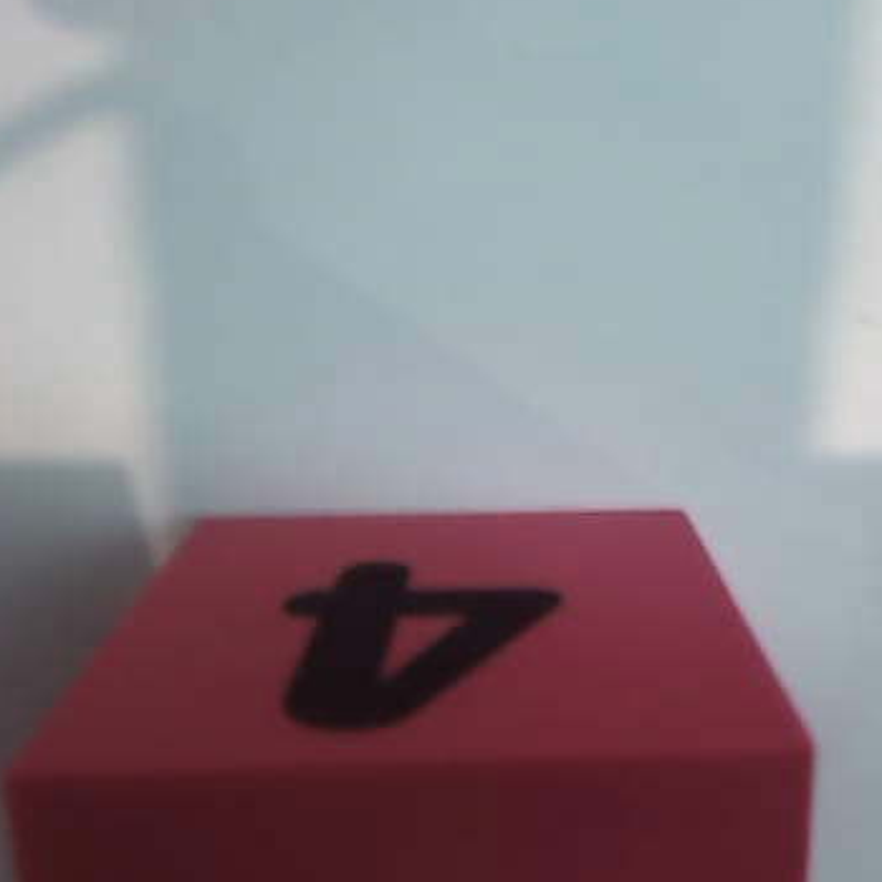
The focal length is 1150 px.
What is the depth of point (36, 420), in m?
0.116
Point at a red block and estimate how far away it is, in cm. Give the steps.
Position in the image: (446, 787)
Edge pixels: (8, 791), (807, 791)
Size in pixels = 807 − 8 = 799 px
Real size ≈ 4.8 cm
Depth = focal length × real size ÷ size in pixels = 1150 × 4.8 ÷ 799 = 6.9 cm
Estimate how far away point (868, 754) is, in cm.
12.9
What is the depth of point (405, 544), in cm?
10.9
